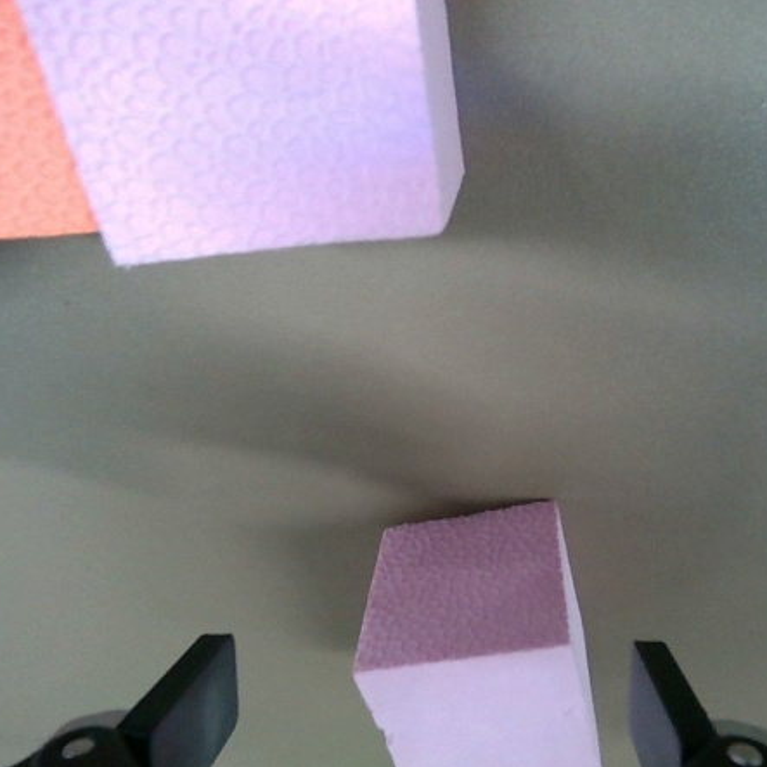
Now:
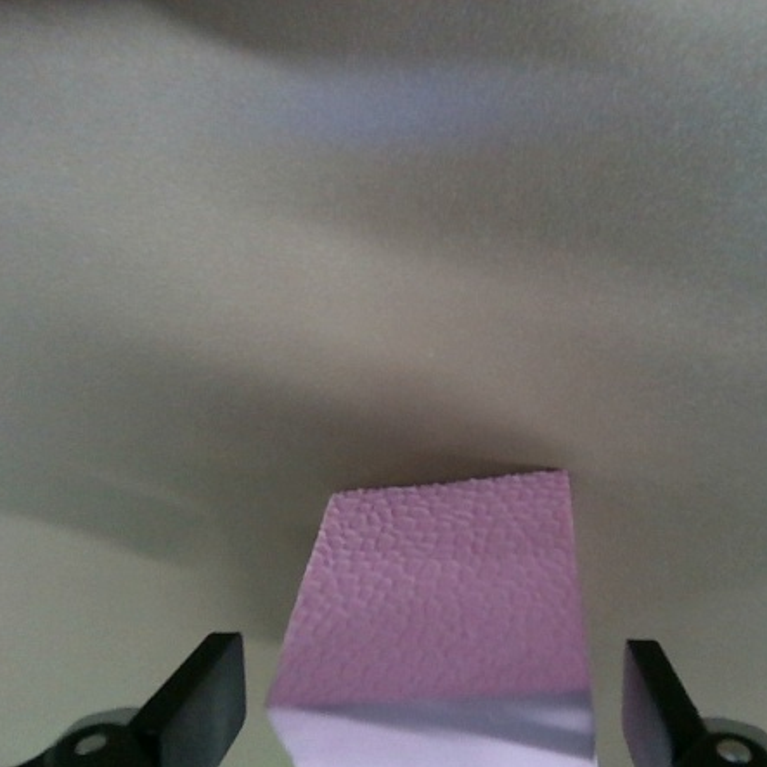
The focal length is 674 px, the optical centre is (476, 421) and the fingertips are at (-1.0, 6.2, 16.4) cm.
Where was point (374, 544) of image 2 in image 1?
[419, 562]
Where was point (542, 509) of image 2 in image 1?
[538, 529]
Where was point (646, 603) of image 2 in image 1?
[635, 597]
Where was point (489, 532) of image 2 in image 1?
[500, 547]
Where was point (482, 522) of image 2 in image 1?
[495, 541]
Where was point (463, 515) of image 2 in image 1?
[481, 537]
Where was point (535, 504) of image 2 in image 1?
[533, 526]
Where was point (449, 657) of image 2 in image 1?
[475, 633]
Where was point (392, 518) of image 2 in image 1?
[430, 543]
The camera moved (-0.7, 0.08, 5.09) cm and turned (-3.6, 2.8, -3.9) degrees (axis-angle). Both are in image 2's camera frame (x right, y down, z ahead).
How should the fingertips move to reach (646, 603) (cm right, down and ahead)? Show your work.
In image 1: (635, 597)
Lens distortion: small
Without the rotation = (635, 597) rotated by (3.6, -2.8, 3.9) degrees = (588, 560)
Shift in x = 588 − 646 = -58 px
Pixels from centre = 588 − 476 = 112 px
Depth = (focal length × move right − pixels from centre × move ahead) / shift = (674 × (-0.7) − 112 × 5.09) / (-58) = (-471.8 − 570.08) / (-58) = -1041.88 / (-58) = 18.0 cm
Right of the camera = (x − centre x) × depth / focal length = (646 − 476) × 18.0 / 674 = 4.5 cm
Down from the camera = (y − centre y) × depth / focal length = (603 − 421) × 18.0 / 674 = 4.9 cm
From the fingertips = (right, down, depth) − fingertips = (4.5, 4.9, 18.0) − (-1.0, 6.2, 16.4) = (5.5, -1.3, 1.6) cm
If I closed now, would that point be between the fingertips? no
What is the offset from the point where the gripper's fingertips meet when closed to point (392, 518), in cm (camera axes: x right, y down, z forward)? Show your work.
In image 1: (430, 543)
Lens distortion: small
Without the rotation = (430, 543) rotated by (3.6, -2.8, 3.9) degrees = (391, 496)
Shift in y = 496 − 518 = -22 px
Pixels from centre = 496 − 421 = 75 px
Depth = (focal length × move down − pixels from centre × move ahead) / shift = (674 × 0.08 − 75 × 5.09) / (-22) = (53.92 − 381.75) / (-22) = -327.83 / (-22) = 14.9 cm
Right of the camera = (x − centre x) × depth / focal length = (392 − 476) × 14.9 / 674 = -1.9 cm
Down from the camera = (y − centre y) × depth / focal length = (518 − 421) × 14.9 / 674 = 2.1 cm
From the fingertips = (right, down, depth) − fingertips = (-1.9, 2.1, 14.9) − (-1.0, 6.2, 16.4) = (-0.9, -4.1, -1.5) cm
If I closed now, would that point be between the fingertips? no
